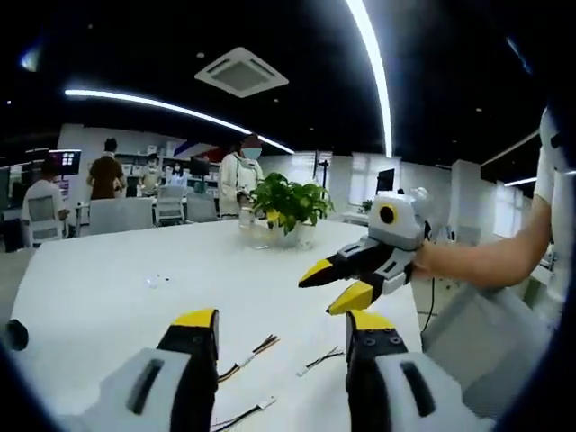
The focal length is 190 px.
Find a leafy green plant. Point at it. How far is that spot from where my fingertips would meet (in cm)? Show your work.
Where the fingertips would meet: at (281, 297), depth: about 12.4 cm
Leafy green plant: at (291, 202), depth: about 79.9 cm
Forward = object depth - fingertip depth = 79.9 - 12.4 = 67.5 cm
Right of the fingertips: about 2.6 cm
Down from the fingertips: about -13.8 cm
Total distance = sqrt(forward^2 + right^2 + down^2) = sqrt(67.5^2 + 2.6^2 + (-13.8)^2) = 68.9 cm
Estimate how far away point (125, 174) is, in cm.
356.4
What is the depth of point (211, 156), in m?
5.401
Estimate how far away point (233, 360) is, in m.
0.221
